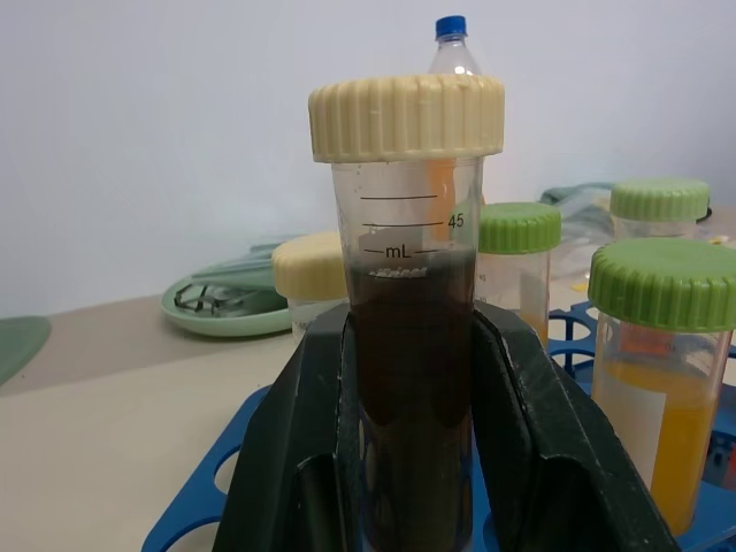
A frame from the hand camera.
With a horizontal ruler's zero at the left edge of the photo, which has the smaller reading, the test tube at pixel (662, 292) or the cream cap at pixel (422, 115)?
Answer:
the cream cap
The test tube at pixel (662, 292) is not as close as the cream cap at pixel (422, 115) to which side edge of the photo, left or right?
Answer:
left
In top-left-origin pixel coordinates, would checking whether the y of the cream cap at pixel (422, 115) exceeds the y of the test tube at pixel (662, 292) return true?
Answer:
no
